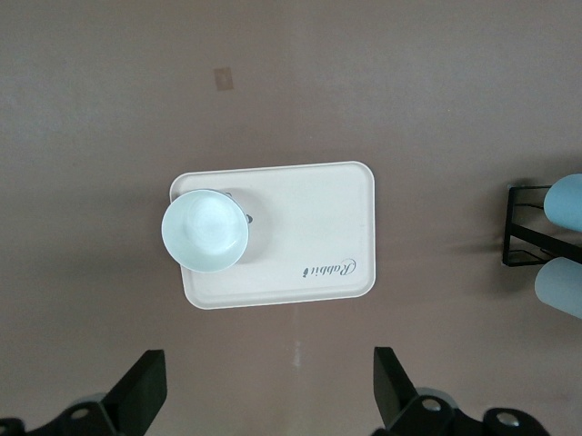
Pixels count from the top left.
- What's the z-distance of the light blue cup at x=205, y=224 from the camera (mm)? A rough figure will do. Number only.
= 523
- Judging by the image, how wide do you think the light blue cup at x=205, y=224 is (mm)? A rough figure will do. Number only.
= 118
